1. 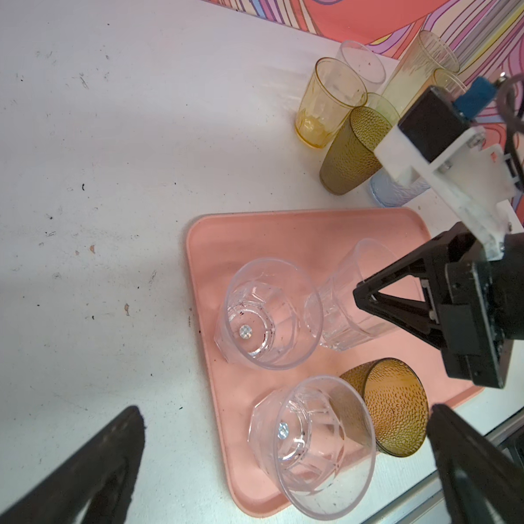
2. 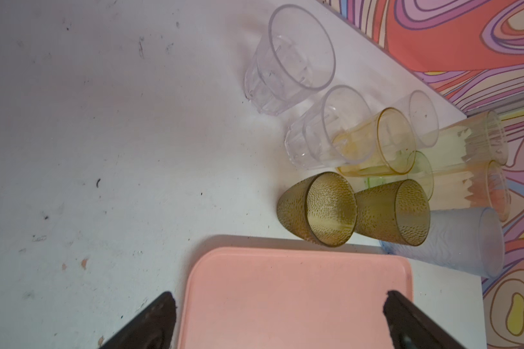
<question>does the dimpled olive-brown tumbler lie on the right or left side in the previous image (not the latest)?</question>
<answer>right</answer>
